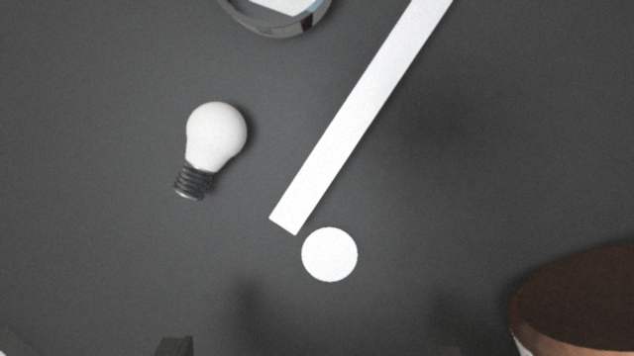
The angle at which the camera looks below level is 83°.
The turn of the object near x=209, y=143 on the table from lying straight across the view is 63°.
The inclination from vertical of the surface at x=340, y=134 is 90°.
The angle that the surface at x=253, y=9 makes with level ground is 0°.
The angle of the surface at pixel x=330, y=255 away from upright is 90°.
